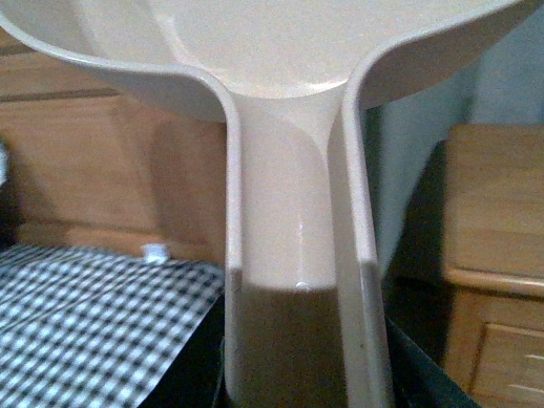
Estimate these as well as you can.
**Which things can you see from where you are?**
I can see a large cream-coloured object up close, a checked cloth on a bed, a wooden headboard and wooden furniture on the right.

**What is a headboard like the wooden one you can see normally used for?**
It is normally used as an upright panel at the head of a bed, giving support to lean on and protecting the wall.

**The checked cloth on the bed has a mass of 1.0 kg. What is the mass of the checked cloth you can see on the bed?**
The checked cloth has a mass of 1.0 kg.

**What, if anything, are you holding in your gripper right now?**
I appear to be holding a large cream-coloured object with a grooved, handle-like stem that widens at the top.

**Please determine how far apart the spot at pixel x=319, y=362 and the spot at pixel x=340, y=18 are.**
A straight line from the spot at pixel x=319, y=362 to the spot at pixel x=340, y=18 would be 14.4cm long.

